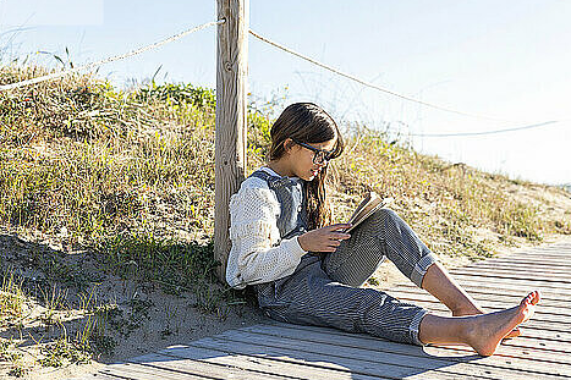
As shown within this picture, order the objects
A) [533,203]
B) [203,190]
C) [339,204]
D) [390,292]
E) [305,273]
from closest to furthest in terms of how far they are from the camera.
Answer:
[305,273] < [390,292] < [203,190] < [339,204] < [533,203]

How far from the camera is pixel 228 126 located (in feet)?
11.5

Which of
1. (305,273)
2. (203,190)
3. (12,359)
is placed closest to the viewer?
(12,359)

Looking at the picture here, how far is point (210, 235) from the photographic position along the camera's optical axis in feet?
13.8

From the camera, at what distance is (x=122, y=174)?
14.4 feet

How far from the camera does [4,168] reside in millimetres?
3988

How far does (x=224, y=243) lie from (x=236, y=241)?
401mm

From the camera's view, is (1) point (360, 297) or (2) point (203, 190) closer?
(1) point (360, 297)

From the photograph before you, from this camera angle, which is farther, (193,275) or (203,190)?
(203,190)

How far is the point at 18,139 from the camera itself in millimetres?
4458

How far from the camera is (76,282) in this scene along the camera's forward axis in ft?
10.7

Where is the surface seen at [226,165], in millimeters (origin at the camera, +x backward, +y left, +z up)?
(-3518, 290, 121)

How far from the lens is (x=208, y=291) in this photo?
3461 millimetres

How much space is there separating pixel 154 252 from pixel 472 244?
3144mm

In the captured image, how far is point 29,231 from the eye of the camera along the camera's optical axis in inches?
143

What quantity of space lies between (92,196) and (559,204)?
7.13m

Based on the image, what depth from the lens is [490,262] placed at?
5249 millimetres

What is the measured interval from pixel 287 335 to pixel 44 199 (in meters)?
1.68

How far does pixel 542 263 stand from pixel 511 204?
2821mm

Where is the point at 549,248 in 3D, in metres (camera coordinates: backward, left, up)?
(-6.04, -2.24, -0.50)

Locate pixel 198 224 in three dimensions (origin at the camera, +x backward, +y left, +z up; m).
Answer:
(-4.30, 0.52, -0.21)

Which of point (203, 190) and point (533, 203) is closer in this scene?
point (203, 190)

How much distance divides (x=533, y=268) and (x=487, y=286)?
85cm
